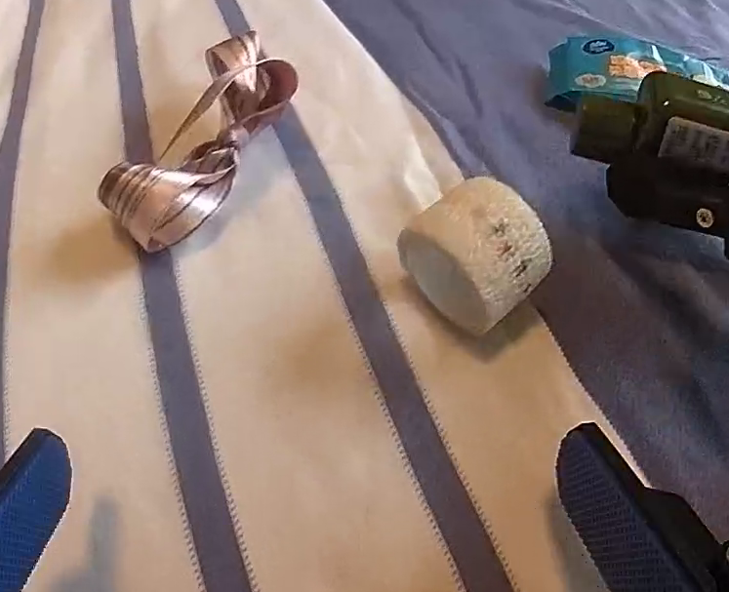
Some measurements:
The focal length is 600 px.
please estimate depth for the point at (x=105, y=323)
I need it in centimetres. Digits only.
15.5
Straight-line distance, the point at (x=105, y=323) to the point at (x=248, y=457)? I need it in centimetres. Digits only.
5.7
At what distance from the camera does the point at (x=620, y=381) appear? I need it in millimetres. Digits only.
152
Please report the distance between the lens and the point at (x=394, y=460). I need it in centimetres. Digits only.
13.7
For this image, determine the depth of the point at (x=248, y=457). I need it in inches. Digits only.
5.3
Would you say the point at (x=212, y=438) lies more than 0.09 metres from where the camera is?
Yes
